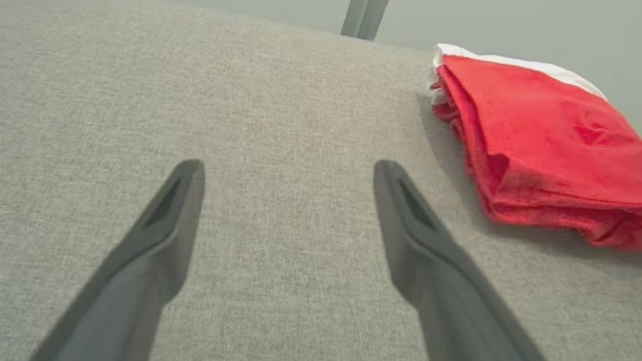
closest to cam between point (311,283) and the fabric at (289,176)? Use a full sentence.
Between point (311,283) and the fabric at (289,176), the one closer to the camera is point (311,283).

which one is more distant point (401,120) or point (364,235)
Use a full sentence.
Of point (401,120) and point (364,235), the one farther from the camera is point (401,120).

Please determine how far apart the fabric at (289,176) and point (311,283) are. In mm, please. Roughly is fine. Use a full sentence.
The fabric at (289,176) and point (311,283) sit about 69 mm from each other.

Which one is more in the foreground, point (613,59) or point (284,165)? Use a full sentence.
Of point (284,165) and point (613,59), the one nearer the lens is point (284,165).

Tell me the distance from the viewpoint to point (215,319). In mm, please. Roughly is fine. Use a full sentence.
The range from the camera to point (215,319) is 179 mm.

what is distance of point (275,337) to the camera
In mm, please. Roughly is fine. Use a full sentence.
The distance between the camera and point (275,337) comes out to 182 mm.

